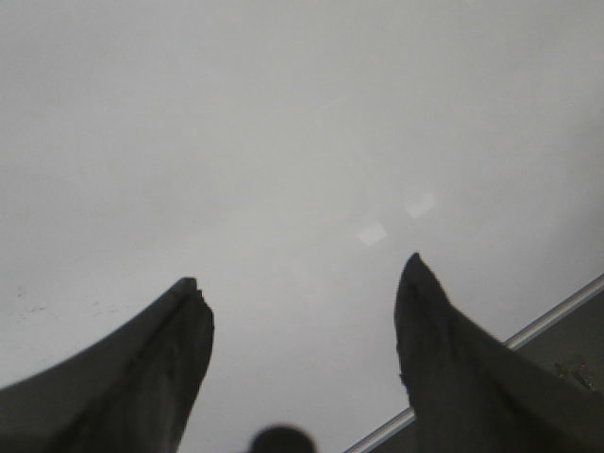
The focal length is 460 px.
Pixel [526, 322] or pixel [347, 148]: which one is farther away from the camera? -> pixel [526, 322]
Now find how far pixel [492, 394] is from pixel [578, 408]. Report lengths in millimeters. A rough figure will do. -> 12 millimetres
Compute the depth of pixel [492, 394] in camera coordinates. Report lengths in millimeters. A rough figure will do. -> 72 millimetres
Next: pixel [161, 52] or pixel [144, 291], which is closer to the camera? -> pixel [161, 52]
